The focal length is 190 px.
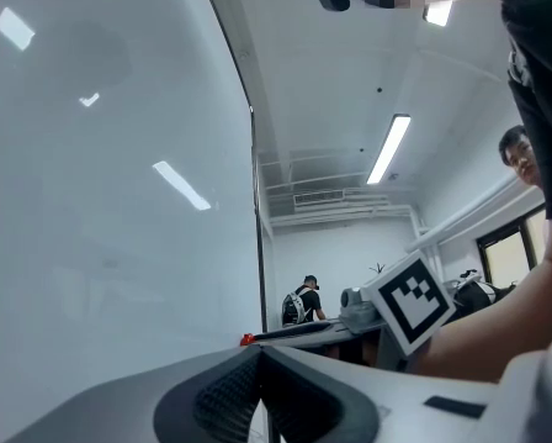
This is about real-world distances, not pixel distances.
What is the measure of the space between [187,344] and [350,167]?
372.7 cm

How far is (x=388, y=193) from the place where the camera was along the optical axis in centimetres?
366.3

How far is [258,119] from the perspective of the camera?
8.246 ft

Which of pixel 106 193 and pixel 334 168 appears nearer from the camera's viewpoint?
pixel 106 193

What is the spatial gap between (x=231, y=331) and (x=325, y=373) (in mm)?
138

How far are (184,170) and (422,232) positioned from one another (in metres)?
4.195

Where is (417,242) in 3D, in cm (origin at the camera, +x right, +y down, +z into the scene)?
(266.3, 30.5, 307.9)

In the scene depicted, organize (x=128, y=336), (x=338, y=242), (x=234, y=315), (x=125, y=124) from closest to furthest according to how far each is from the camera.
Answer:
1. (x=128, y=336)
2. (x=125, y=124)
3. (x=234, y=315)
4. (x=338, y=242)

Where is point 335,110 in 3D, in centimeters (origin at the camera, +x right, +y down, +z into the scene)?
(81.2, -151.7, 237.3)

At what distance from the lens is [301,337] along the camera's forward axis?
0.150 meters

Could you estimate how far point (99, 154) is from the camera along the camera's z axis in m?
0.068

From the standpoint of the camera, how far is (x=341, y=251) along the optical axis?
11.895 feet

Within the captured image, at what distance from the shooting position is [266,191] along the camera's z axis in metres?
3.661

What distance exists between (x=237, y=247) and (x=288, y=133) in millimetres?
2782

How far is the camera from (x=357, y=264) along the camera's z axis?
11.360 feet

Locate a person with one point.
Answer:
(301,302)

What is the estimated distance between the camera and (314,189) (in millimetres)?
3771

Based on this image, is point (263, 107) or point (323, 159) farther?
point (323, 159)
